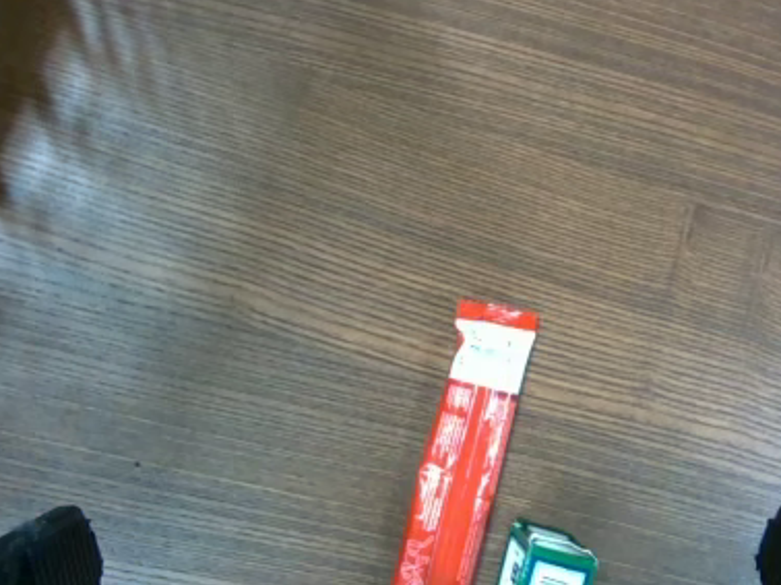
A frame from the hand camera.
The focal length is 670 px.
- With pixel columns counted from the left edge, is the green packet located at (548, 565)'s column minus the centre column positive or negative?
- Positive.
- If the green packet located at (548, 565) is the target, which direction of camera turn would worsen the aim, right or left?
- Left.
